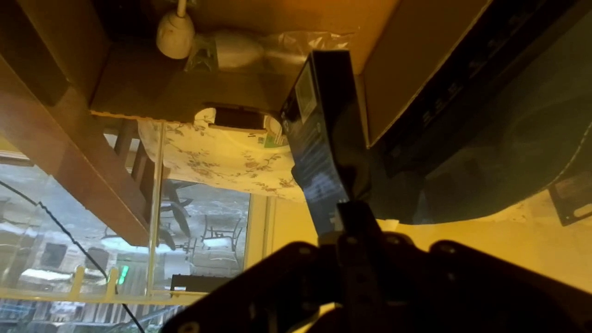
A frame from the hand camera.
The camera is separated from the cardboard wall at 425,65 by 10.6 inches.
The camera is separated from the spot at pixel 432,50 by 10.2 inches.
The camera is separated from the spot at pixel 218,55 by 13.6 inches.
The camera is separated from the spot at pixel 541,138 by 9.8 inches.
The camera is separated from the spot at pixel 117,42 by 13.4 inches.
